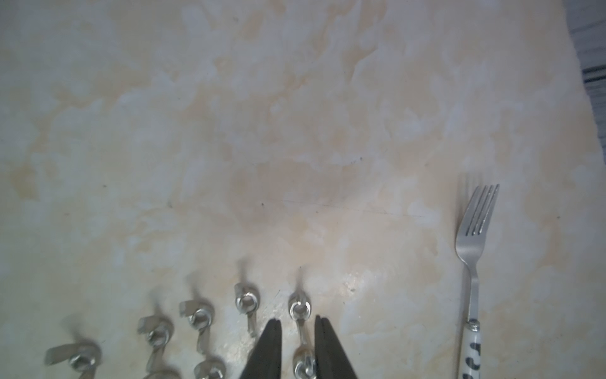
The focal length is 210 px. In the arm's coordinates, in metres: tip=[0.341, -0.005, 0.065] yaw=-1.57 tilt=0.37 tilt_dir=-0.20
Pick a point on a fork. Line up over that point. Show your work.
Fork: pixel (470, 241)
Going straight down, the gripper lands at: (301, 269)
Error right in the picture ≈ 0.124 m
Error up in the picture ≈ 0.016 m
Picture right, in the arm's axes = (cos(yaw), sin(yaw)) = (cos(-1.57), sin(-1.57)) = (0.001, -1.000)
Picture up, in the arm's axes = (-sin(yaw), cos(yaw)) = (1.000, 0.001)
Move = error right × picture right + error up × picture up = 0.124 × (0.001, -1.000) + 0.016 × (1.000, 0.001) = (0.016, -0.124) m
Goal = tip + move = (0.341, -0.005) + (0.016, -0.124) = (0.357, -0.129) m
Length of the move = √(0.016² + (-0.124)²) = 0.125 m
Lined up before the move (within 0.02 m)? 0.125 ≥ 0.02, so no
